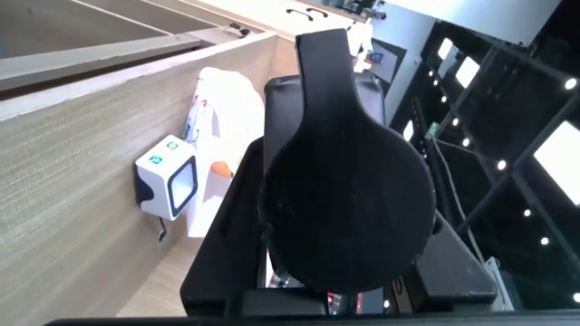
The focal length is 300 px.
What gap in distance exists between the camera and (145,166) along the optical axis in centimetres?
45.6

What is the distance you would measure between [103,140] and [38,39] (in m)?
0.689

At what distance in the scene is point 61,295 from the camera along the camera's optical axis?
42.7 cm

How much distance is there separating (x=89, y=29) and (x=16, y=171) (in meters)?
0.647

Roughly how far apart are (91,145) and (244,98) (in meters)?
0.273

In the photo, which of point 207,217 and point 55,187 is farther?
point 207,217

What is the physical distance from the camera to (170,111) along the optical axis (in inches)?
19.97

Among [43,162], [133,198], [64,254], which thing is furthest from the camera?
[133,198]

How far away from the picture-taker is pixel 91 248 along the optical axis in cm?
44.9

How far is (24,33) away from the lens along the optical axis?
0.806m

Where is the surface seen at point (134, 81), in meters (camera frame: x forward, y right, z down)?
(0.387, -0.202, -0.107)

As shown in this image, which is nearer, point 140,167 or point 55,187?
point 55,187

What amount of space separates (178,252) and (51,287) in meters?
0.335

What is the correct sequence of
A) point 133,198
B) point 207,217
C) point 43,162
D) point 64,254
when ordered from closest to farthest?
point 43,162 → point 64,254 → point 133,198 → point 207,217

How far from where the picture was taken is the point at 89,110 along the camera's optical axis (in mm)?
335

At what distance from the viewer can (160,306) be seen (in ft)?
2.003

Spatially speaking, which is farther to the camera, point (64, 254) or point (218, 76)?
point (218, 76)

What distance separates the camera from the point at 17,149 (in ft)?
0.901

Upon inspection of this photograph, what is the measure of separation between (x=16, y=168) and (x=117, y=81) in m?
0.143

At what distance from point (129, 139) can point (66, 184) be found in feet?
0.341

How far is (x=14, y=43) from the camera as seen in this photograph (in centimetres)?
82.5

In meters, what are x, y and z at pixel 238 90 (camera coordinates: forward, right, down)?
(0.547, -0.092, -0.134)

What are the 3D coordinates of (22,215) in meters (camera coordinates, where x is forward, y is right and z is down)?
(0.308, -0.279, 0.055)
